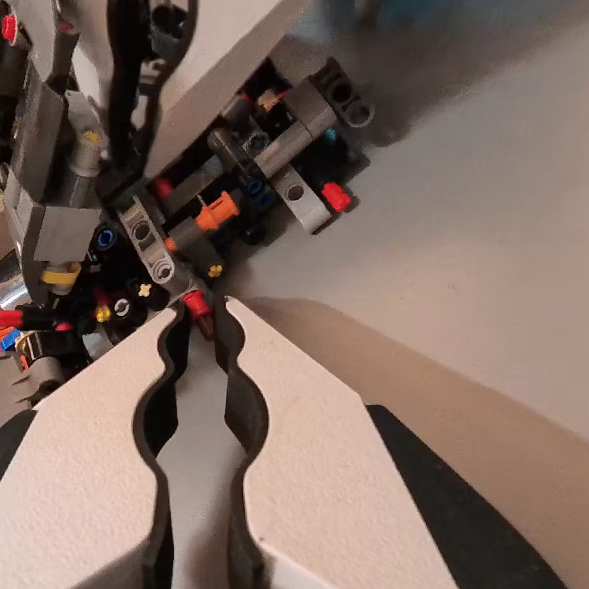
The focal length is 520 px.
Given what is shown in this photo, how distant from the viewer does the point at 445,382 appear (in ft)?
0.446

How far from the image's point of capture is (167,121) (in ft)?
0.401

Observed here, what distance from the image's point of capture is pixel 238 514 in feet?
0.234

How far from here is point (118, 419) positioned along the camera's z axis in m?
0.085
